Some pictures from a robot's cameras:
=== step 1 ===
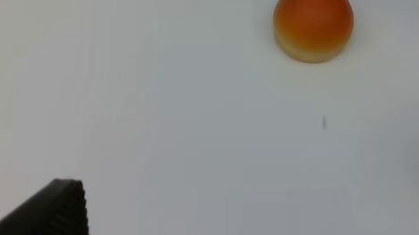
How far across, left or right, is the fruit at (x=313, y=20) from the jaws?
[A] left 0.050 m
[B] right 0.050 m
[B]
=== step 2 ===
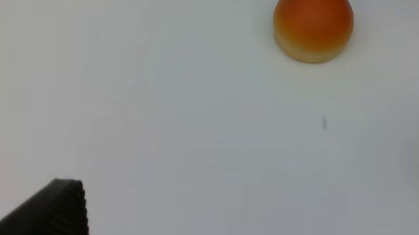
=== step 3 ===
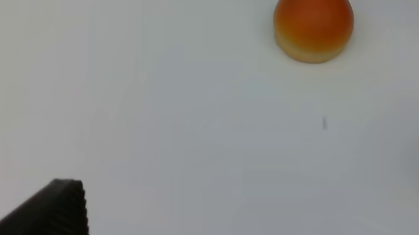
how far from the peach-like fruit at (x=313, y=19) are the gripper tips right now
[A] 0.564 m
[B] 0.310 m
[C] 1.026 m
[B]
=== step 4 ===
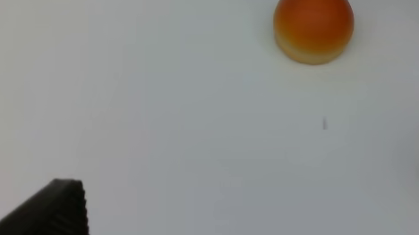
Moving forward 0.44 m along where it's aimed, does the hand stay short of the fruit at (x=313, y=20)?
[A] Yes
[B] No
[B]
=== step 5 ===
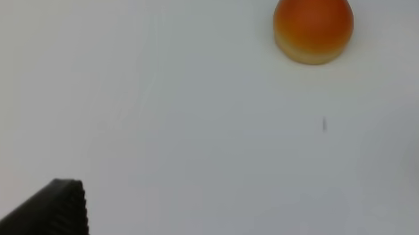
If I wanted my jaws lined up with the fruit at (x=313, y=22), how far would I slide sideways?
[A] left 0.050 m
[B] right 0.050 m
[B]
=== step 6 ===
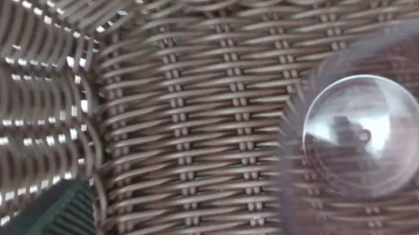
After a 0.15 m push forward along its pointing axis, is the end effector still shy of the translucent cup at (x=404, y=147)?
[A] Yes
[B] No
[B]
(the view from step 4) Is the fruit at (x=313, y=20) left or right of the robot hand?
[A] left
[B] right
[B]
